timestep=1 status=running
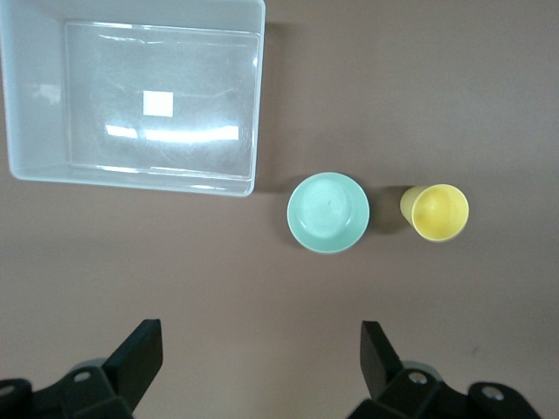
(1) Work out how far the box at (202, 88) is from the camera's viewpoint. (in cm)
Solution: 50.6
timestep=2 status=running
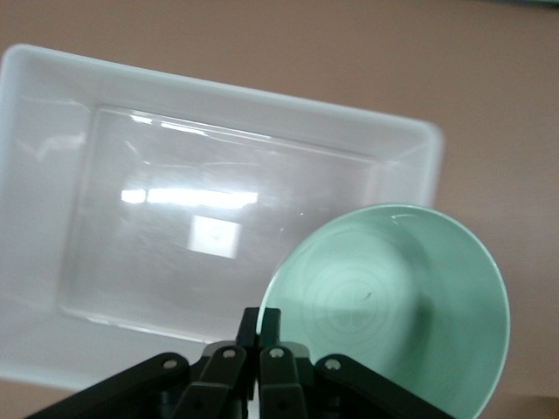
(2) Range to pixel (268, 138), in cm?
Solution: 34.2
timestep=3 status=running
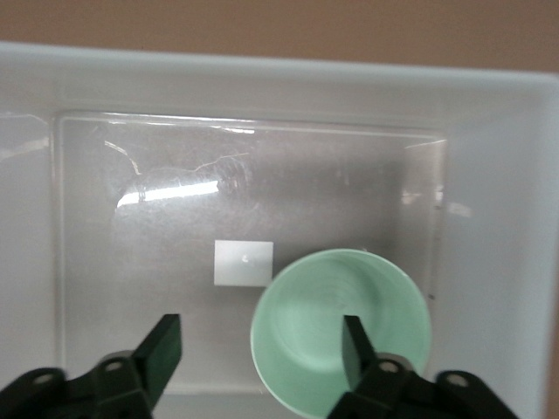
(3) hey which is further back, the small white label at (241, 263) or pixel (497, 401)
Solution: small white label at (241, 263)
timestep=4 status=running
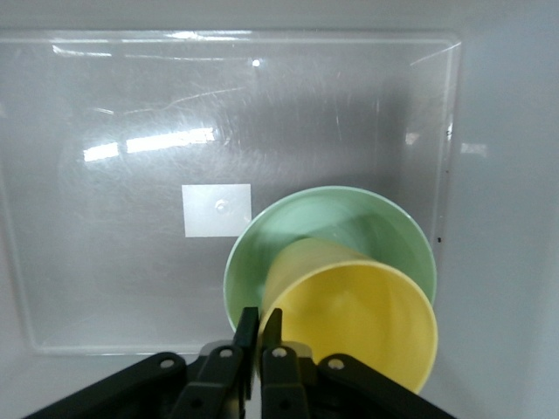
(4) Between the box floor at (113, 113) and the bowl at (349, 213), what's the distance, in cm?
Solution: 16.0
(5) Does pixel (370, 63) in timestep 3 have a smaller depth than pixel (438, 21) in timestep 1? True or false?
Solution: true
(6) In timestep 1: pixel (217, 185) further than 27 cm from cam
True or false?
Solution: true
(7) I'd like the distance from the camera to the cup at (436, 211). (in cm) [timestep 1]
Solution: 50.2
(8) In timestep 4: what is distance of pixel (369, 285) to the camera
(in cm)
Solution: 19.3
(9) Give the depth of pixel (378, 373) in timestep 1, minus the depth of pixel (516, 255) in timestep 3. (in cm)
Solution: -7.3
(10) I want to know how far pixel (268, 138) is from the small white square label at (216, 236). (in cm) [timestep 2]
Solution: 11.3
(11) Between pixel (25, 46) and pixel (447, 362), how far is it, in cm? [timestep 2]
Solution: 34.9
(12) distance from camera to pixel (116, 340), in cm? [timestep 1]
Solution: 58.1
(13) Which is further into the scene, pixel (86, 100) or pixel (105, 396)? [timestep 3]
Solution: pixel (86, 100)
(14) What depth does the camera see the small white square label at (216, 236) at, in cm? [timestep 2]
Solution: 34.1
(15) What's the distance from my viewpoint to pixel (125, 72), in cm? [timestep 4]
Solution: 20.2
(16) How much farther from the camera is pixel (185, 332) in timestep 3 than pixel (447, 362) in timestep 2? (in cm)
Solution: 8.9
